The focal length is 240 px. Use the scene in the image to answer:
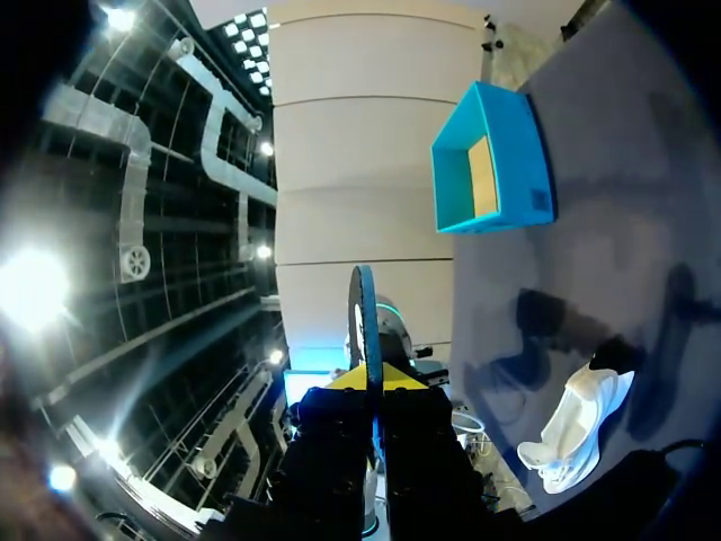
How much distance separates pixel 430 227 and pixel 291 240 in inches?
46.29

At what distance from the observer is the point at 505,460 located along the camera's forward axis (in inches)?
17.71

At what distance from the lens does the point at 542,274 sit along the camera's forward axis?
0.414 m

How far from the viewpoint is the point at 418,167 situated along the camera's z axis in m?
1.817

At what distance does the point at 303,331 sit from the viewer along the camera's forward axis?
80.93 inches

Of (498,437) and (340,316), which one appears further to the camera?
(340,316)

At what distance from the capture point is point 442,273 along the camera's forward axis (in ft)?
6.529

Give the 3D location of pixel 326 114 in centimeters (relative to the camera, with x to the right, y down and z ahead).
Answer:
(-41.4, -134.0, 158.8)

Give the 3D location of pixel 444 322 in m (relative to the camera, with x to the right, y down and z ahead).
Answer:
(0.623, 0.419, 2.086)

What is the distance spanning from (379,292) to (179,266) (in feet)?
13.210

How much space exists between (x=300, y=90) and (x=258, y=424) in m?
6.775

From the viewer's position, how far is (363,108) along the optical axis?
1.588 meters

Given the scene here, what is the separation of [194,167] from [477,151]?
5093mm

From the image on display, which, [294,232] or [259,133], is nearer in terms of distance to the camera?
[294,232]

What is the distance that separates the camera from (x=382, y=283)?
1983 millimetres

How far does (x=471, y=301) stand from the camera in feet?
2.608

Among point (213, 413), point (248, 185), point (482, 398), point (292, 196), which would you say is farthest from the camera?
point (248, 185)
